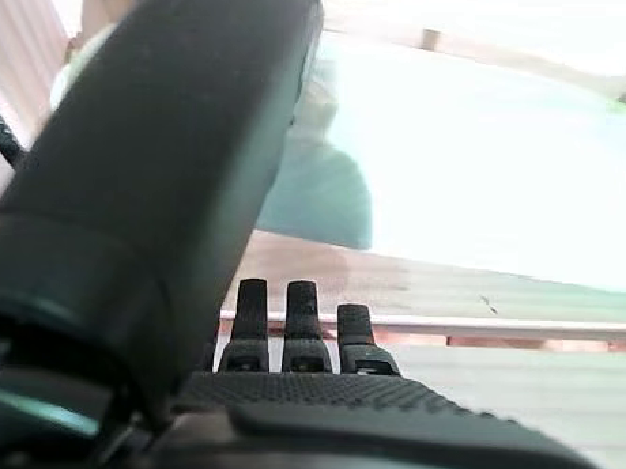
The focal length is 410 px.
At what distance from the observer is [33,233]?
1.91 inches

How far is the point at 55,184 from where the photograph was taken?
0.052 meters

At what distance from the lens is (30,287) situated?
0.149 feet

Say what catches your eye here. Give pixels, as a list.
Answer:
- pale cabbage [517,176]

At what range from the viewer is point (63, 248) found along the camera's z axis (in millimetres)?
48

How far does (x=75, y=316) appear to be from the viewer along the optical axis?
0.046 metres

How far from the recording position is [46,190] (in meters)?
0.051

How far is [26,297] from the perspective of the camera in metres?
0.045

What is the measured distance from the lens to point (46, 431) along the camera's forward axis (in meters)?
0.046
